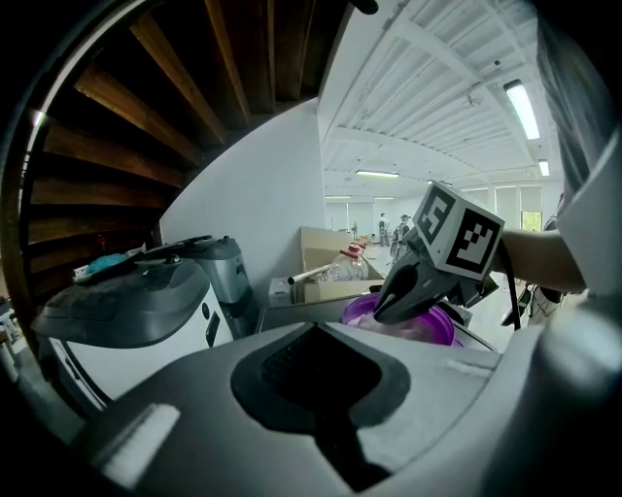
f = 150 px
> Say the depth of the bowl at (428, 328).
0.18 meters
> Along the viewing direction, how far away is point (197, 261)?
0.72 meters
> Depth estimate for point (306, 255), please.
1.26 meters
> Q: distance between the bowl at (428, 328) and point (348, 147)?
3.04 meters
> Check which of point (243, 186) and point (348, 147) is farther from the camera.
point (348, 147)
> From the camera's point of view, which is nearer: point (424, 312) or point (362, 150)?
point (424, 312)
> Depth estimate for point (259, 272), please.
1.37 meters
